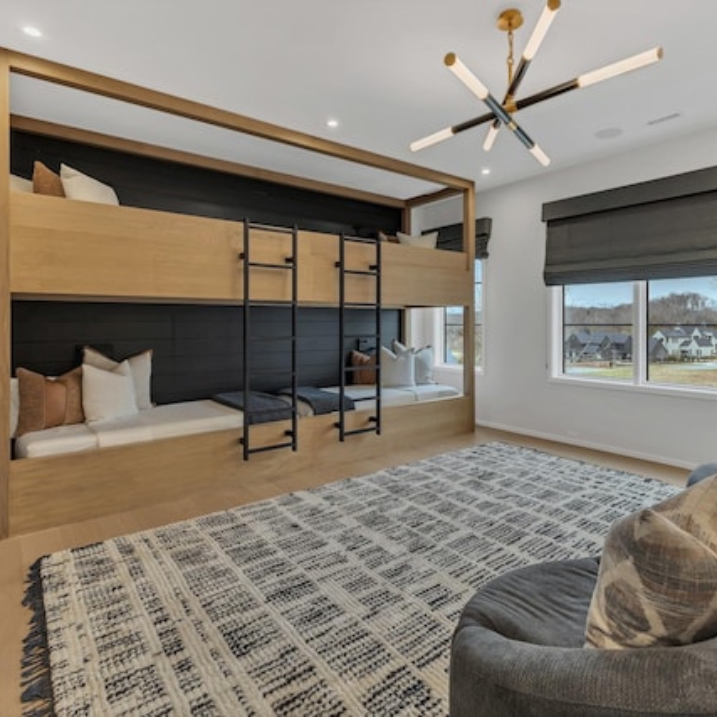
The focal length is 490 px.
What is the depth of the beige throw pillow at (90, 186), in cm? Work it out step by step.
Endpoints: (59, 175), (119, 205)
Physical size ~ 43.3 cm
Apparent size = sqrt((119 - 59)**2 + (205 - 175)**2) = 67 px
Distance = focal length * physical size / apparent size = 490 * 43.3 / 67 = 316.7 cm
